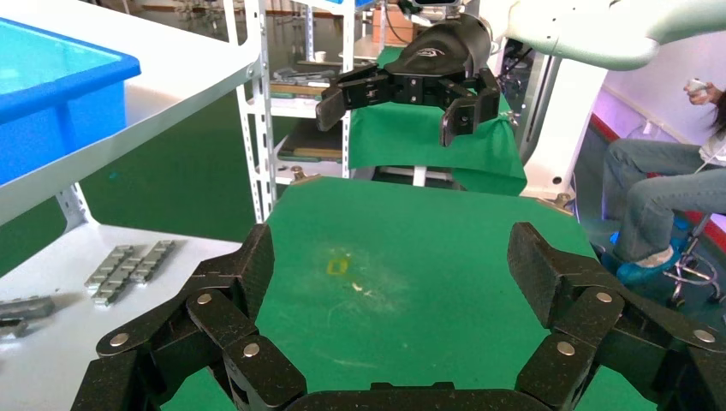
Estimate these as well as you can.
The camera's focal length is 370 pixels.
Estimate the camera's range to the surface at (x=494, y=153). [feet] Approx. 4.6 ft.
Estimate the camera's range to the surface at (x=151, y=173). [feet] Approx. 8.2 ft.
Estimate the camera's range to the surface at (x=166, y=139). [feet] Approx. 9.7 ft.
Estimate the camera's range to the surface at (x=336, y=143). [feet] Approx. 7.3 ft.
Estimate the camera's range to the surface at (x=425, y=344). [feet] Approx. 1.6 ft.
Estimate the camera's range to the surface at (x=338, y=231). [feet] Approx. 2.3 ft.
